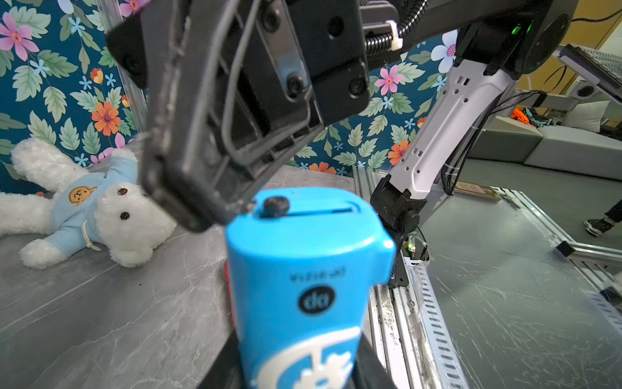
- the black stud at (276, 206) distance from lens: 5.8 centimetres
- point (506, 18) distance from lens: 25.5 centimetres
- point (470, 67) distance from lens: 29.3 centimetres
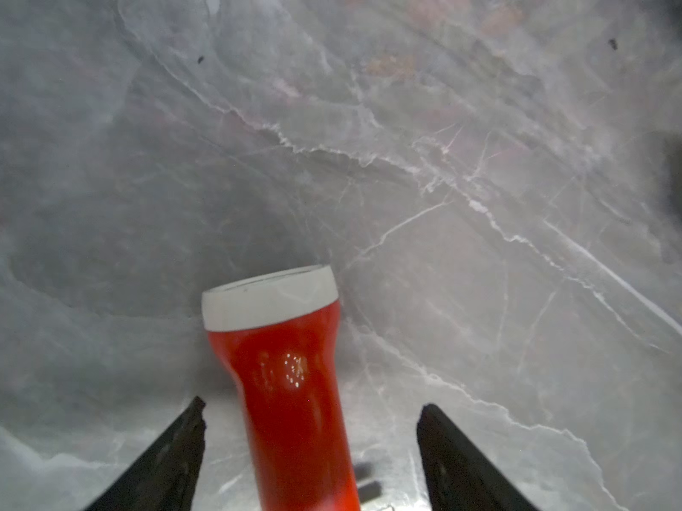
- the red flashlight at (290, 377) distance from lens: 9.5 centimetres
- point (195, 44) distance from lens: 13.2 centimetres
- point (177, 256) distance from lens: 11.9 centimetres
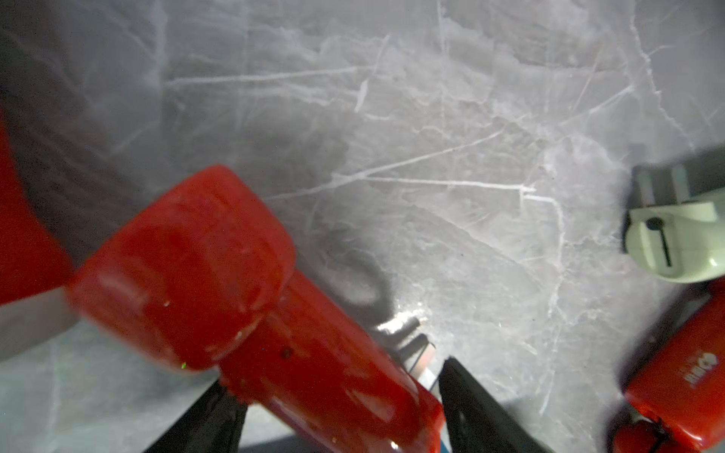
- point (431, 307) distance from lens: 11.7 centimetres
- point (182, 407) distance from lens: 9.6 centimetres
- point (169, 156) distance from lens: 8.3 centimetres
